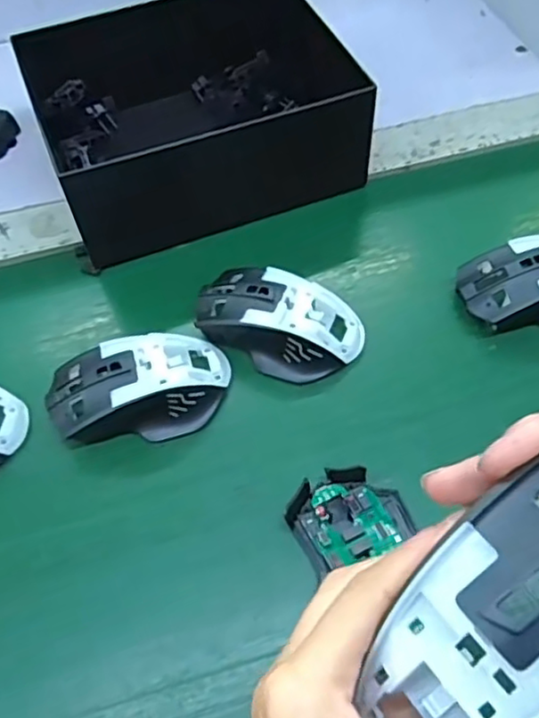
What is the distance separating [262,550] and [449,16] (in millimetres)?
573

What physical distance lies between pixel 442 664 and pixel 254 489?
0.221 metres

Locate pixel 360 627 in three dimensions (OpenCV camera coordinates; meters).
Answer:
(0.027, 0.081, 0.188)

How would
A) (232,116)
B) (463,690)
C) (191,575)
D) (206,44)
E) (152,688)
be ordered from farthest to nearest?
(206,44) > (232,116) > (191,575) > (152,688) > (463,690)

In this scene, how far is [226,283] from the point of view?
454 mm

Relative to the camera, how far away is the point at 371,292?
46.6 centimetres

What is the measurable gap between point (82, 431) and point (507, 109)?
0.458 m

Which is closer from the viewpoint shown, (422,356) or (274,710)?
(274,710)

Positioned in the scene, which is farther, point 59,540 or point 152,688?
point 59,540

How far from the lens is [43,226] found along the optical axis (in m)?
0.518

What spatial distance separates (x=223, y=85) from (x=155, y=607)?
45.4 centimetres

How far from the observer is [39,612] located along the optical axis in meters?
0.354

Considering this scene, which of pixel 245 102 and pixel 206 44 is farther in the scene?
pixel 206 44

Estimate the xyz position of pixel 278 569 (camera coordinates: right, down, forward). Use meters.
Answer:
(0.005, 0.122, 0.363)

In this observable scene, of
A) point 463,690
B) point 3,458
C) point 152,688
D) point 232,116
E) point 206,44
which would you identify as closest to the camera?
point 463,690

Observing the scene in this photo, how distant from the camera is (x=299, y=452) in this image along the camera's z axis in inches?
16.01

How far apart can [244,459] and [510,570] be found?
0.797ft

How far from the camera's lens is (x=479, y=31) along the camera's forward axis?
2.132 feet

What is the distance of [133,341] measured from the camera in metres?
0.417

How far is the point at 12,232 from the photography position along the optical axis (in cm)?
51.8

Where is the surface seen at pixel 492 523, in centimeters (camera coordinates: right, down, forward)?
(6.6, 4.9, 18.7)

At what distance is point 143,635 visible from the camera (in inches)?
13.52

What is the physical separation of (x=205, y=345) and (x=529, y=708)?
31.3 centimetres
